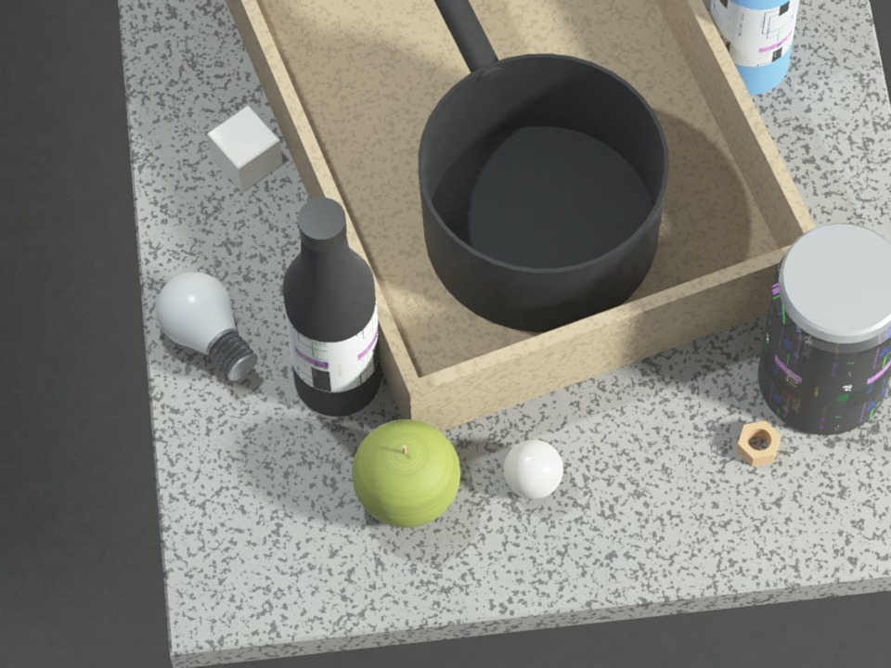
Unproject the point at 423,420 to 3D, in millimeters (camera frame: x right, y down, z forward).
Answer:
(-15, 58, 2176)

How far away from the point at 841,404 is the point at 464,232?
0.981ft

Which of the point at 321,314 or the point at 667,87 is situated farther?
the point at 667,87

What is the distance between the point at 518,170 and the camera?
7.493ft

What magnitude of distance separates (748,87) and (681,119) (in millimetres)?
53

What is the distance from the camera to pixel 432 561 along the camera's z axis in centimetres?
216.1

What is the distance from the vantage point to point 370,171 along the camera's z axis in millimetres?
2290

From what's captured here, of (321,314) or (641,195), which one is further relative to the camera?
(641,195)

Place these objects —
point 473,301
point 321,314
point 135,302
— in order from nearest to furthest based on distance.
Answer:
point 321,314
point 473,301
point 135,302

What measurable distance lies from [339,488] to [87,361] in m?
0.820

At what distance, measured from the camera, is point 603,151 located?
7.512 ft

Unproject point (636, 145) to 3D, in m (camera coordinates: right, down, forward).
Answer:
(0.133, -0.132, 2.255)

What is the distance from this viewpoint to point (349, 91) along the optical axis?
2.319 metres

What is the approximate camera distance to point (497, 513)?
2176mm

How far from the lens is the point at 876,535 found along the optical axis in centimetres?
216.5

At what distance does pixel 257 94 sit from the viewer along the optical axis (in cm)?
232.2

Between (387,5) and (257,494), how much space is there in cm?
39.5

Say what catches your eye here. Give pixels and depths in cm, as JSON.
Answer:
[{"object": "block", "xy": [245, 148], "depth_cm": 226.0}, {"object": "bottle", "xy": [331, 315], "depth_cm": 207.8}]
